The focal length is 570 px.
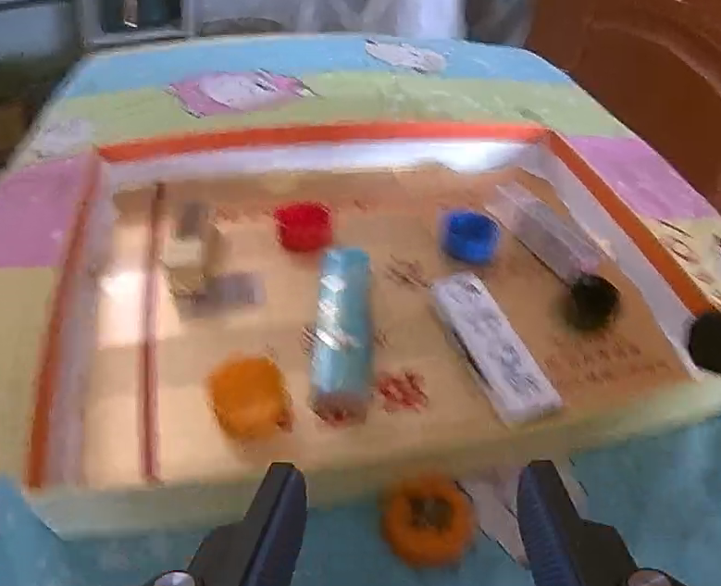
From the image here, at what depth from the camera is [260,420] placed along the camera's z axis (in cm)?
20.6

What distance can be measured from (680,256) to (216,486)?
0.316 meters

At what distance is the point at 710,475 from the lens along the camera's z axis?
7.99 inches

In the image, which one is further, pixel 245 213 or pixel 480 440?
pixel 245 213

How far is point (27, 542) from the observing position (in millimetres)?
164

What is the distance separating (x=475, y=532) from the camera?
18.5 cm

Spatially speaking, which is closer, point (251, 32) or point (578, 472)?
point (578, 472)

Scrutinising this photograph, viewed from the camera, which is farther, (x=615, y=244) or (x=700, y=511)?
(x=615, y=244)

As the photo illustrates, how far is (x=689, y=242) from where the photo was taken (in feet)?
1.141

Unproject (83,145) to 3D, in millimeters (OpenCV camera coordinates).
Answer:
(-208, -111, 380)

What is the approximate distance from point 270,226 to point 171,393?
0.119 m

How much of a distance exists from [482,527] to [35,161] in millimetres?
378

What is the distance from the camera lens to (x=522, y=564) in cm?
17.6

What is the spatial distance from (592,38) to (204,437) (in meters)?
0.969

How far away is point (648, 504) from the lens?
0.193 meters

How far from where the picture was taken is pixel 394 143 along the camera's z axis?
14.06 inches

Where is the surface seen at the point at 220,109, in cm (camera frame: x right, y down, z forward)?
(-11.4, -14.8, 43.4)
